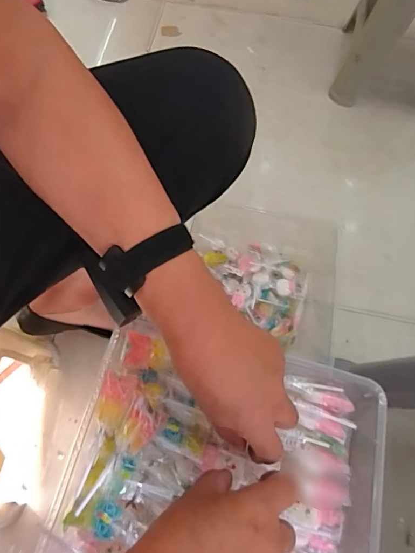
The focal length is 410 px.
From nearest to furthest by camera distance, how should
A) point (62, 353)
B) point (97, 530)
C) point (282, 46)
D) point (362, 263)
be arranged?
point (97, 530) → point (62, 353) → point (362, 263) → point (282, 46)

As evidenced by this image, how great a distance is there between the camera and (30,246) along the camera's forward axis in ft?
1.261

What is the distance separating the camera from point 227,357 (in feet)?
1.000

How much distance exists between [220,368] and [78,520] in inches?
7.26

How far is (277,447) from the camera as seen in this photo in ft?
1.100

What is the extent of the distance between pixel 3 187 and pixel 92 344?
16.50 inches

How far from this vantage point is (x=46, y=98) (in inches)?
10.12

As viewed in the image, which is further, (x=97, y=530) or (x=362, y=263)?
(x=362, y=263)

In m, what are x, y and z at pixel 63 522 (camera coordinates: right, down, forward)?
(-0.121, 0.201, 0.345)

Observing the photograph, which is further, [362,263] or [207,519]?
[362,263]

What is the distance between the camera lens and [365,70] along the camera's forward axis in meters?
0.994

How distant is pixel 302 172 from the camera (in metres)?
0.903

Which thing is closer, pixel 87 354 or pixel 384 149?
pixel 87 354

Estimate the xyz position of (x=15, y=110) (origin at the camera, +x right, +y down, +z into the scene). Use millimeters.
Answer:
(-131, -114, 262)

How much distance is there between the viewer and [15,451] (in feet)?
2.153

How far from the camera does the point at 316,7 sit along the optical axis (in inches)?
43.15

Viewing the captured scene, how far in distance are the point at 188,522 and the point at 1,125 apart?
0.958 feet

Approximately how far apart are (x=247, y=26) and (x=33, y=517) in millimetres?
1184

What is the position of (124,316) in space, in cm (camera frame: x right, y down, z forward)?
(-7.1, 3.1, 33.9)

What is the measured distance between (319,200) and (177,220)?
63.1cm

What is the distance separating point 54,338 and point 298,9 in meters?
1.061

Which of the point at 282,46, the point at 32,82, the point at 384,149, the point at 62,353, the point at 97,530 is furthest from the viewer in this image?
the point at 282,46

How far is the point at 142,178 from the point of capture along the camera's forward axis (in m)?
0.301
